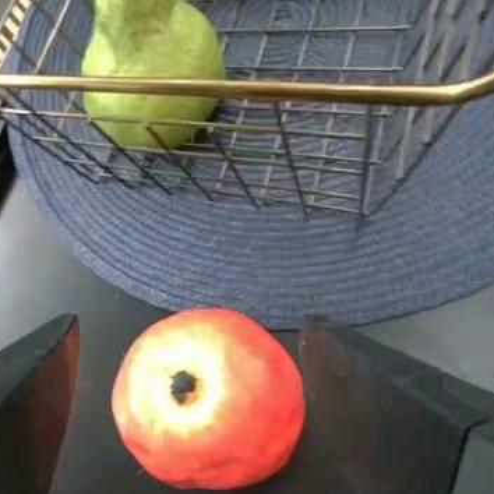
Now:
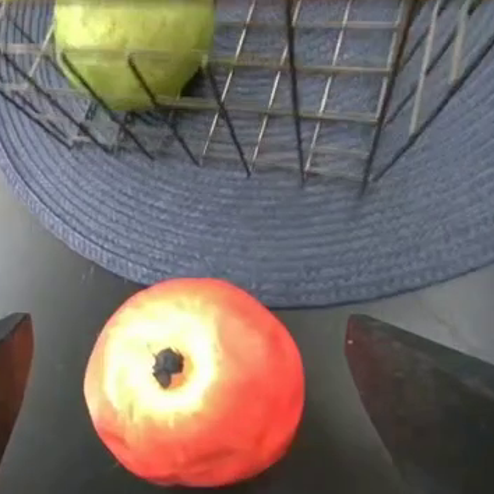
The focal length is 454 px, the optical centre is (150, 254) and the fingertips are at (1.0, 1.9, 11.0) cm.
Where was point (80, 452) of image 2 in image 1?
[112, 459]
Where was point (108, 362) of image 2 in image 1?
[132, 382]
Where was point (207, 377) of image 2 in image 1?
[216, 396]
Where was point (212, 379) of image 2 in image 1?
[220, 397]
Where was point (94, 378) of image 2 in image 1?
[120, 396]
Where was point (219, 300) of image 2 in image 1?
[226, 329]
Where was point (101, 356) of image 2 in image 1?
[125, 377]
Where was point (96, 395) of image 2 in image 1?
[123, 410]
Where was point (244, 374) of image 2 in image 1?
[248, 394]
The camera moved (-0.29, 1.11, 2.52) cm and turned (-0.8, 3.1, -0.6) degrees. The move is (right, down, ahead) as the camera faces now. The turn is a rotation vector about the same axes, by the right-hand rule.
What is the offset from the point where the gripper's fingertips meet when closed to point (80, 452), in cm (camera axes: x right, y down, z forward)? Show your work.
Match in image 1: (112, 459)
Lens distortion: small
Without the rotation = (112, 459) rotated by (0.8, -3.1, 0.6) degrees = (85, 452)
Parallax in x = 85 - 80 = 5 px, too small to triangulate
Depth ≈ 20.1 cm
Right of the camera = (x - centre x) · depth / focal length = (80 - 150) · 20.1 / 454 = -3.1 cm
Down from the camera = (y - centre y) · depth / focal length = (452 - 254) · 20.1 / 454 = 8.8 cm
From the fingertips = (right, down, depth) - fingertips = (-3.1, 8.8, 20.1) - (1.0, 1.9, 11.0) = (-4.1, 6.9, 9.1) cm
If I closed now, would that point be between the fingertips? no
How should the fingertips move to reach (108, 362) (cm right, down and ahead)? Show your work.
Match in image 1: (132, 382)
Lens distortion: small
Without the rotation = (132, 382) rotated by (0.8, -3.1, 0.6) degrees = (106, 375)
Parallax in y = 375 - 362 = 13 px
Pixels from centre = 375 - 254 = 121 px
Depth = (focal length · move down - pixels from centre · move ahead) / parallax = (454 · 1.11 - 121 · 2.52) / 13 = (503.94 - 304.92) / 13 = 199.02 / 13 = 15.3 cm
Right of the camera = (x - centre x) · depth / focal length = (108 - 150) · 15.3 / 454 = -1.4 cm
Down from the camera = (y - centre y) · depth / focal length = (362 - 254) · 15.3 / 454 = 3.6 cm
From the fingertips = (right, down, depth) - fingertips = (-1.4, 3.6, 15.3) - (1.0, 1.9, 11.0) = (-2.4, 1.7, 4.3) cm
If I closed now, would that point be between the fingertips? no
